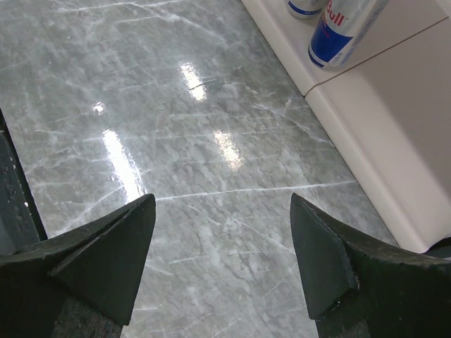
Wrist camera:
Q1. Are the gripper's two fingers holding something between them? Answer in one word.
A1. No

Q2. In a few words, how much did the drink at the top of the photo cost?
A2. Can't tell from the photo.

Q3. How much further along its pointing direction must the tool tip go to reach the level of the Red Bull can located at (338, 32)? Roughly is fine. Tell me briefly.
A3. Approx. 21 cm.

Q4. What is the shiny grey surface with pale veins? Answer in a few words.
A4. A marble-look surface.

